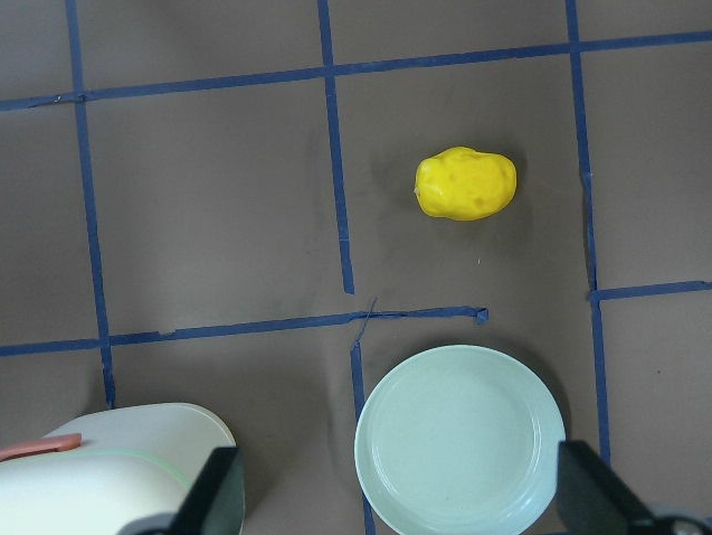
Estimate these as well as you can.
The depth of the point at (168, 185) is 50.0 centimeters.
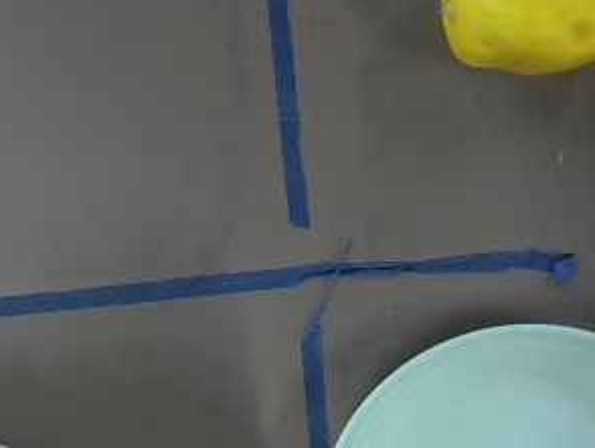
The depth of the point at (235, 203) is 45.7 centimeters.
